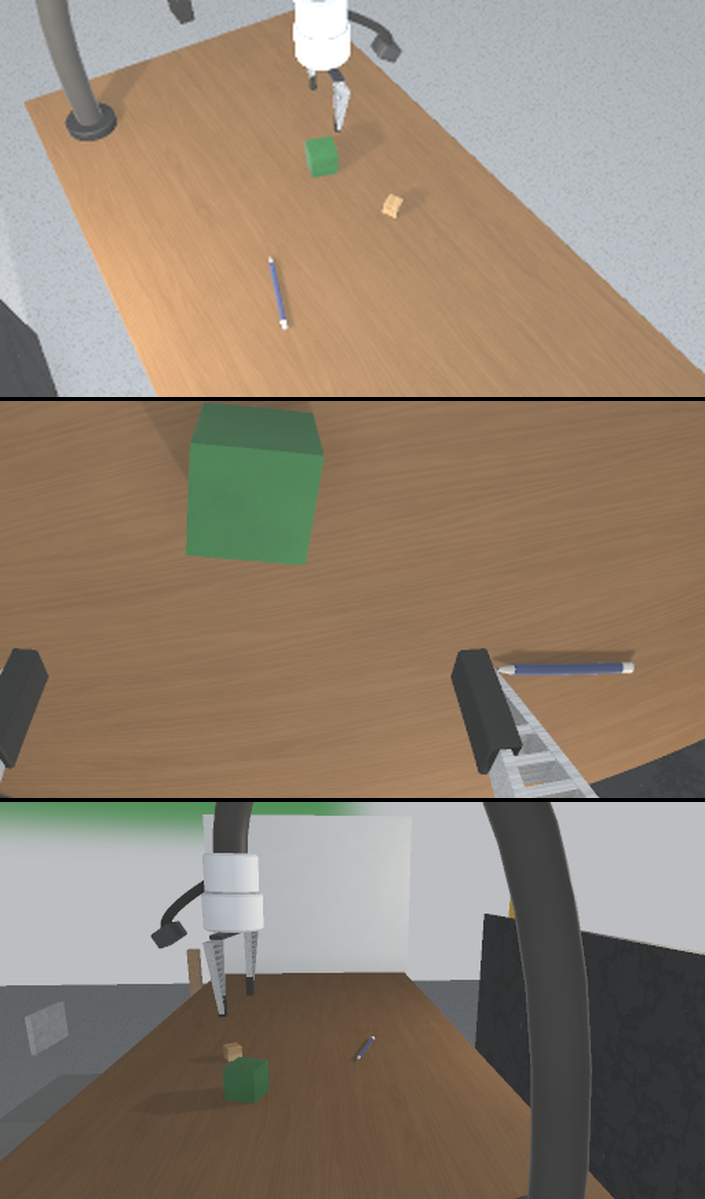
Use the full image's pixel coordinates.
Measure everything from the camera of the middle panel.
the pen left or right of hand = right
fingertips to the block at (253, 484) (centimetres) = 9.3
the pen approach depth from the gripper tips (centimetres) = 13.7
